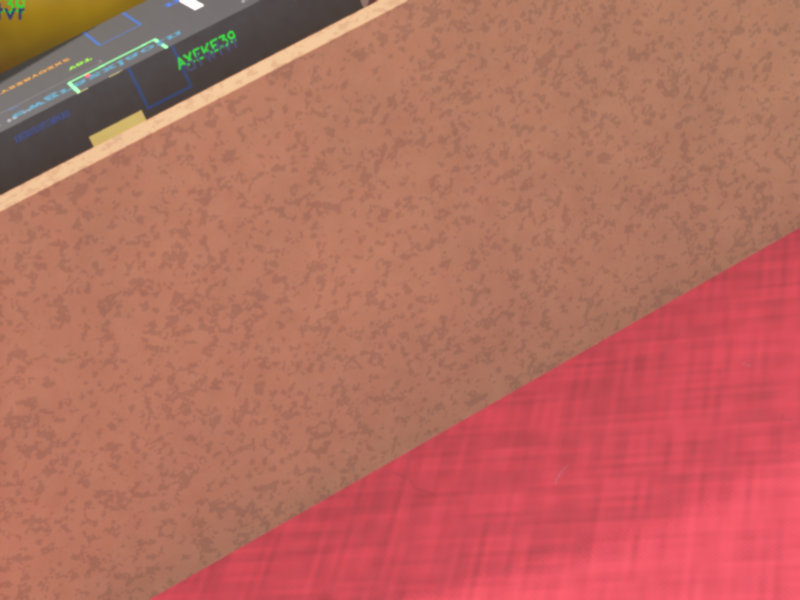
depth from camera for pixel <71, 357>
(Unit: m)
0.407 m.
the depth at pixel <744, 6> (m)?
0.444 m.
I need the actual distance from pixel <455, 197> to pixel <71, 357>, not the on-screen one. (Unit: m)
0.102 m.
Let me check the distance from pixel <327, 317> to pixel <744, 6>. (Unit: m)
0.133 m.
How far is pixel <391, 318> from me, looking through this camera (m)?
0.442 m.
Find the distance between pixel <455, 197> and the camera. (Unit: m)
0.433 m.
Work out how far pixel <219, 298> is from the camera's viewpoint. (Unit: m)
0.417 m.
